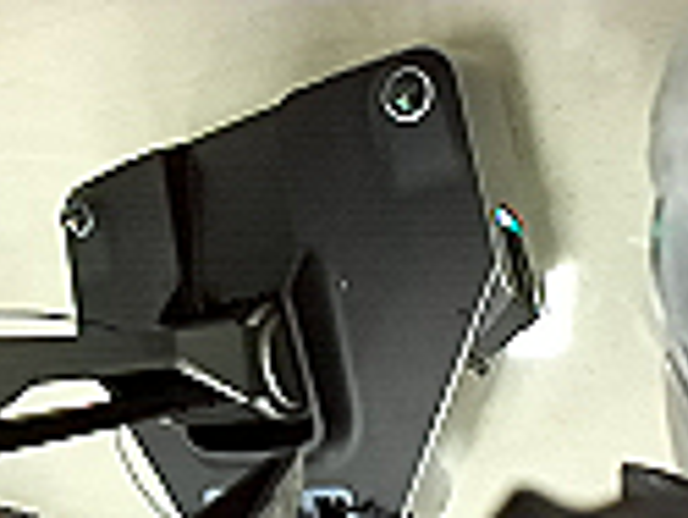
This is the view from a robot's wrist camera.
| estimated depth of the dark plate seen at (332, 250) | 56.2 cm |
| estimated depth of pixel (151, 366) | 49.8 cm |
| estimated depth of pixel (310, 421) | 56.7 cm |
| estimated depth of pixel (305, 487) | 55.6 cm |
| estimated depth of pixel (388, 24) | 80.3 cm |
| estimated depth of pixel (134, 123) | 108.4 cm |
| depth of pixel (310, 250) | 57.6 cm |
